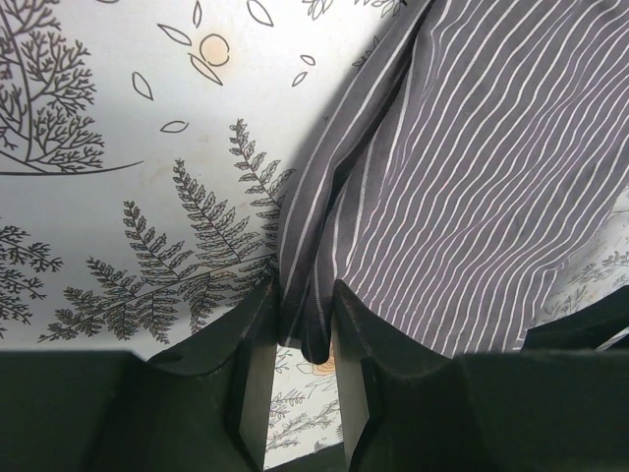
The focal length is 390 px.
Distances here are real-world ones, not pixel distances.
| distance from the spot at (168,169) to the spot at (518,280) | 19.1 cm |
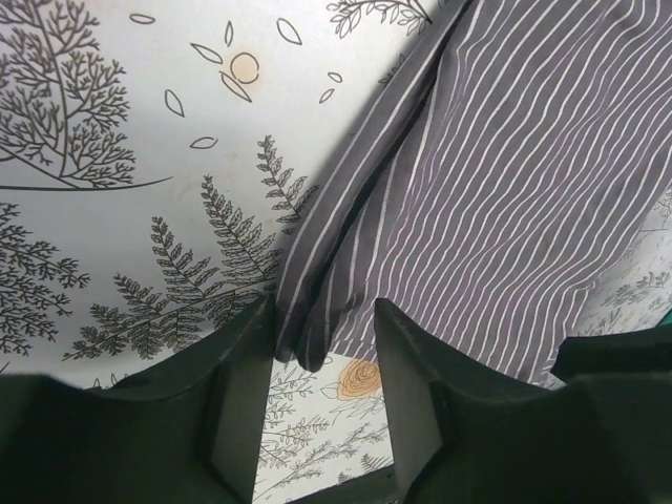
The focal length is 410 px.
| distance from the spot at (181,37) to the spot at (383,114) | 5.8 cm |
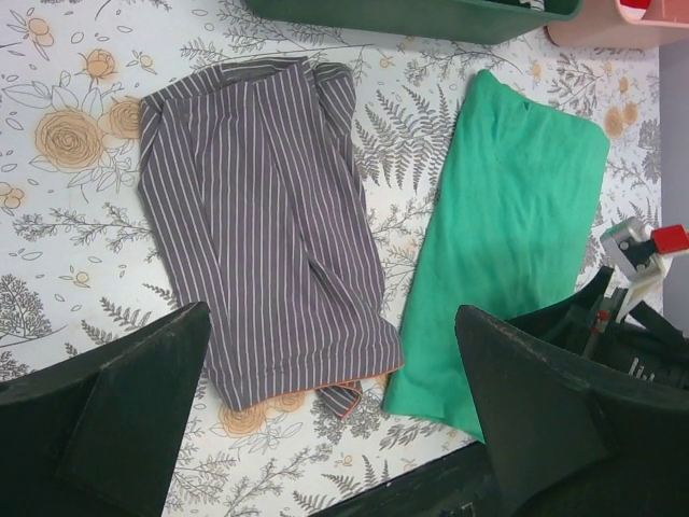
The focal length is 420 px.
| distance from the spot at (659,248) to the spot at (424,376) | 21.9 cm |
